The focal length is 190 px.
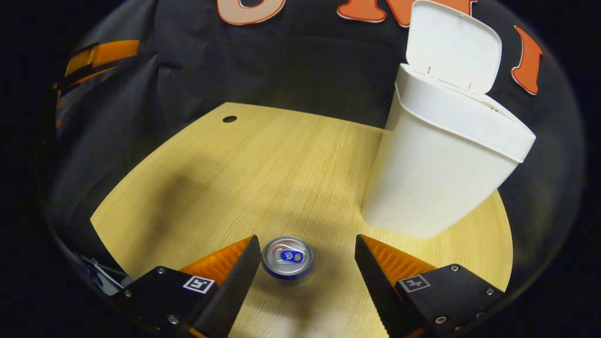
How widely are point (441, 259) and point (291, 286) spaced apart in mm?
277

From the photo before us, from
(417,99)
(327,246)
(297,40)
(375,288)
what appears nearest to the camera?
(375,288)

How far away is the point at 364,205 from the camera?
30.2 centimetres

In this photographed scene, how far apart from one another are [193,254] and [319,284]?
213 mm

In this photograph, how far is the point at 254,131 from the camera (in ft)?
1.684

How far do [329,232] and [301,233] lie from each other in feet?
0.152

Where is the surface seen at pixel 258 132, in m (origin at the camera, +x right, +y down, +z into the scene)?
(-0.122, -0.119, 0.509)

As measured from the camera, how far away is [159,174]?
374 mm

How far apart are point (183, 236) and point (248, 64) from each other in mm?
532

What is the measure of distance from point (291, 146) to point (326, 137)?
103 mm

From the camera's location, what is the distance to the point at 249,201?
0.334 metres

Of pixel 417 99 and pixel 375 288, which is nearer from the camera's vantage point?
pixel 375 288

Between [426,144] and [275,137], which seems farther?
[275,137]

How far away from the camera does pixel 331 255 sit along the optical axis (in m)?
0.258

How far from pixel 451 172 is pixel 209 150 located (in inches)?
19.99

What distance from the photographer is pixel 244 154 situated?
43.6 cm

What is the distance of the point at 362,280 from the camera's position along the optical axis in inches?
8.63

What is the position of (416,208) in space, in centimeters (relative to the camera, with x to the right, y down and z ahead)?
(16.3, 6.5, 21.6)

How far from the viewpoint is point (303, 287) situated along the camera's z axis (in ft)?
0.722

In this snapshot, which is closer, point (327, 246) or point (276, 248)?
point (276, 248)

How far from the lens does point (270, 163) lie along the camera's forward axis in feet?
1.360

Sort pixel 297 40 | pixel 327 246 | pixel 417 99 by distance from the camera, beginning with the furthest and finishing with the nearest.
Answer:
pixel 297 40 > pixel 327 246 > pixel 417 99

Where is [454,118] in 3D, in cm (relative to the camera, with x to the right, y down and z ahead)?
(13.9, -5.0, 11.6)
